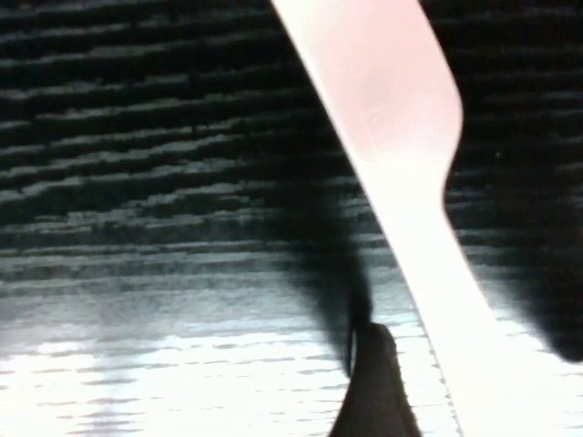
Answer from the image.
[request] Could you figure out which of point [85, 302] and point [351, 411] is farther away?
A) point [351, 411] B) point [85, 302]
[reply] B
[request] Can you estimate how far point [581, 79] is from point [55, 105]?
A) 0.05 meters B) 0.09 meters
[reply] B
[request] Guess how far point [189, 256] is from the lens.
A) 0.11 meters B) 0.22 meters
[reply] A
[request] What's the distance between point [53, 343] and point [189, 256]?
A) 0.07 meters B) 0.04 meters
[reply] B
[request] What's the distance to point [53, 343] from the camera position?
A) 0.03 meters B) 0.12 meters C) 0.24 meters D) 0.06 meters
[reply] B
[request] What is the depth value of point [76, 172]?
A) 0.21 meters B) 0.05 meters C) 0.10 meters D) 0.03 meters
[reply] C
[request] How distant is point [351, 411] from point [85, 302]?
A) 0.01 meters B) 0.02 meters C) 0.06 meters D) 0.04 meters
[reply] C
